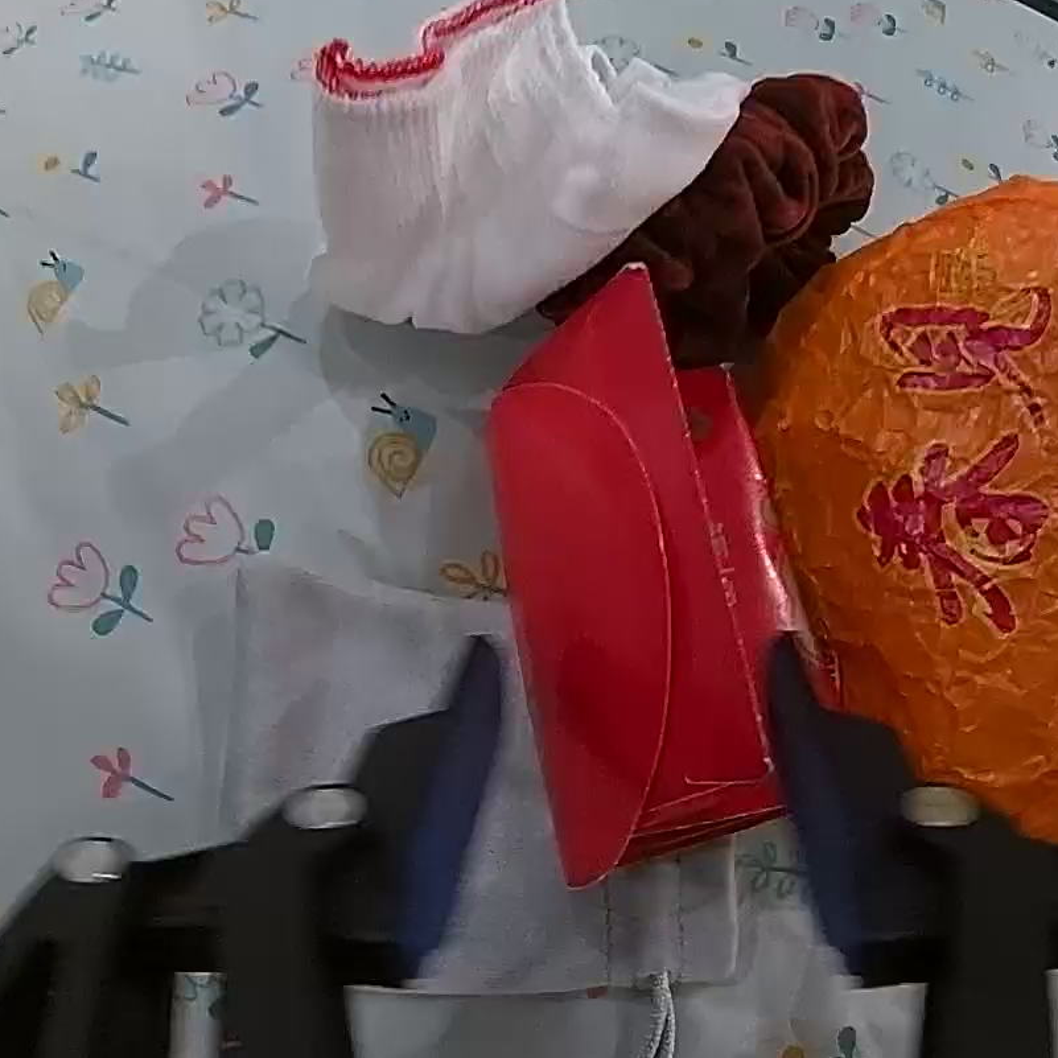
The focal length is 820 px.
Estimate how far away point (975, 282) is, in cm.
15.2
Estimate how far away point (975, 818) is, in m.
0.073
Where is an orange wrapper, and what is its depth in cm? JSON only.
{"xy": [974, 495], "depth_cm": 13.4}
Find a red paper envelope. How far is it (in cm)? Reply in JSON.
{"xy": [630, 588], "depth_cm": 11.6}
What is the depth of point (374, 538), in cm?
15.3
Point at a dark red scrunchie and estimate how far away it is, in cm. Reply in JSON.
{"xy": [762, 205], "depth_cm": 15.0}
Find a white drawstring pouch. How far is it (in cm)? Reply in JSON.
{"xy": [577, 918], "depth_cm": 12.7}
